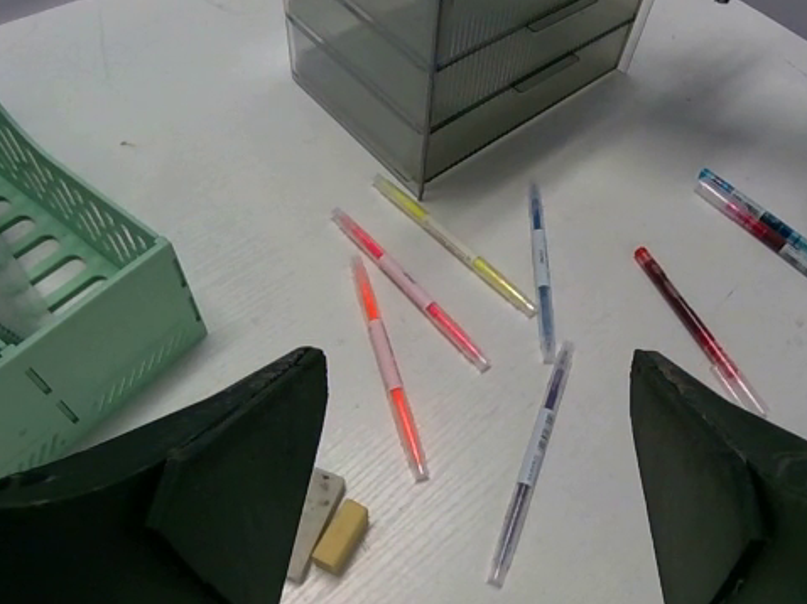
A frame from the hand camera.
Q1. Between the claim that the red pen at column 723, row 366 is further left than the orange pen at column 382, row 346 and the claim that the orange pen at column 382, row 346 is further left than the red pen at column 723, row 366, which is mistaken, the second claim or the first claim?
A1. the first claim

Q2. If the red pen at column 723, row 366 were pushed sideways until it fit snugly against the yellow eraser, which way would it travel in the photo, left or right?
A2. left

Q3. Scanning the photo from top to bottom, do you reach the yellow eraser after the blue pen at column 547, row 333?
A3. yes

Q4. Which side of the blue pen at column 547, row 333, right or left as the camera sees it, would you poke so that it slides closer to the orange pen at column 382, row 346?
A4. right

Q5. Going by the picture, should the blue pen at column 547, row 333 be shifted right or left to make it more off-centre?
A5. right

